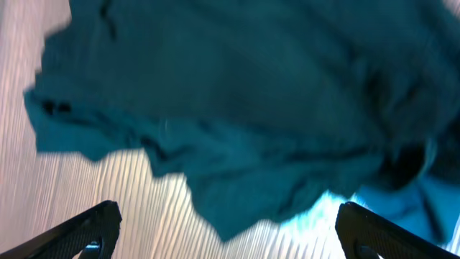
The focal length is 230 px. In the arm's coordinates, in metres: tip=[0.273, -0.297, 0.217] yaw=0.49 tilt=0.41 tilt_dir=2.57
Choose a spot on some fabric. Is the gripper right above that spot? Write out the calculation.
Fabric: pixel (270, 93)
Where the gripper would land: (262, 143)
Offset right in the image: about 0.009 m
Offset up in the image: about 0.064 m
Image right, in the arm's axes = (cos(yaw), sin(yaw)) = (cos(0.49), sin(0.49)) = (0.882, 0.471)
Image up, in the arm's axes = (-sin(yaw), cos(yaw)) = (-0.471, 0.882)
Move = offset right * image right + offset up * image up = 0.009 * (0.882, 0.471) + 0.064 * (-0.471, 0.882) = (-0.022, 0.061) m
Target = tip + move = (0.273, -0.297) + (-0.022, 0.061) = (0.251, -0.236) m
Distance to move = sqrt((-0.022)^2 + 0.061^2) = 0.065 m
Lined up (within 0.02 m)? 0.065 >= 0.02, so no
